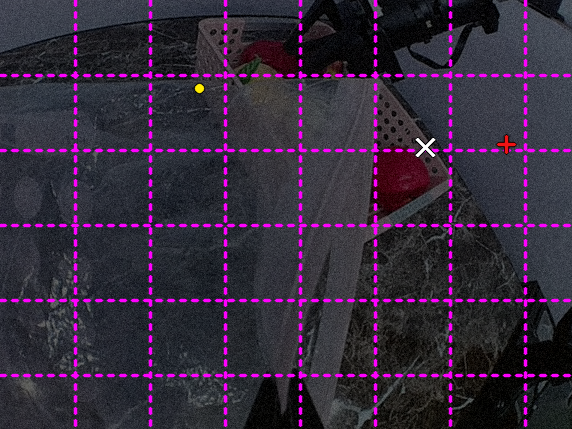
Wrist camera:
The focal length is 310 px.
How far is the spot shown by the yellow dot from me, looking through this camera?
33.7 centimetres.

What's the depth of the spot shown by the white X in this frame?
35.8 centimetres.

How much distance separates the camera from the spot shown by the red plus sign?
48.0 centimetres.

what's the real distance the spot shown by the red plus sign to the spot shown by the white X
27.5 centimetres.

